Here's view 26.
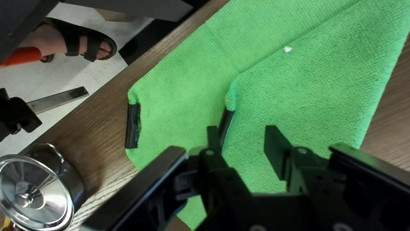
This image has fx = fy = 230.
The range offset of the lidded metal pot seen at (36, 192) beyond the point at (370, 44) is 0.075 m.
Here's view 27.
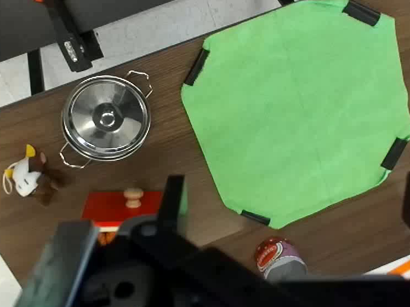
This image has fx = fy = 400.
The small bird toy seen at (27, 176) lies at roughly 0.493 m from the camera.
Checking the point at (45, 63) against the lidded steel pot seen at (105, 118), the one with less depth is the lidded steel pot seen at (105, 118).
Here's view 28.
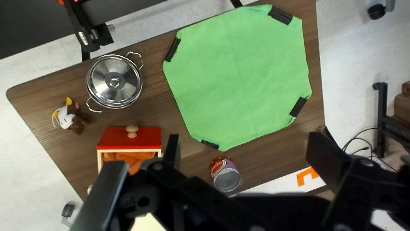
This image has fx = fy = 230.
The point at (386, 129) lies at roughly 1.605 m from the camera.
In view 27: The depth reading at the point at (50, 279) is 0.095 m.
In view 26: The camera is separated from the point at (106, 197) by 0.295 m.
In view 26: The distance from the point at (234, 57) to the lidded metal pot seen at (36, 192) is 0.262 m.
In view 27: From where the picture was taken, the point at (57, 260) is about 0.102 m away.
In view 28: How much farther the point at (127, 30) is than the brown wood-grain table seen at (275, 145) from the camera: 0.507 m.
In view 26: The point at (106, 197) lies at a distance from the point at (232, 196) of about 0.259 m.
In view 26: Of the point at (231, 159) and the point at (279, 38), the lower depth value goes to the point at (279, 38).
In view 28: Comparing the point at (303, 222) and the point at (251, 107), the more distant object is the point at (251, 107).
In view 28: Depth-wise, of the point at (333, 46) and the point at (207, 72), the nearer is the point at (207, 72).
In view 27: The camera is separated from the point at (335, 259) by 0.634 m.
